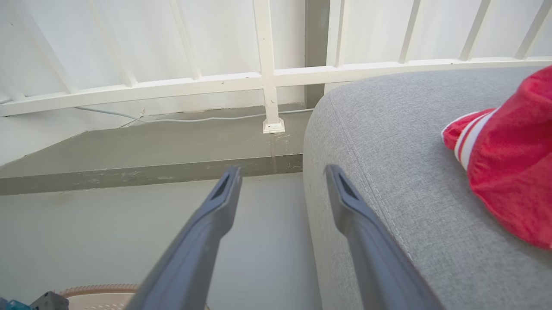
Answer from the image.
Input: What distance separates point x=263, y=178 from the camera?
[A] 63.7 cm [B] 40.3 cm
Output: A
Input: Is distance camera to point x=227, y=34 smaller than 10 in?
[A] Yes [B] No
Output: B
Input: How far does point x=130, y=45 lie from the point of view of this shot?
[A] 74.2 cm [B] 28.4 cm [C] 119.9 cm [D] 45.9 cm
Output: A
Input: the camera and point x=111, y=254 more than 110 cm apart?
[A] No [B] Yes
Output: A
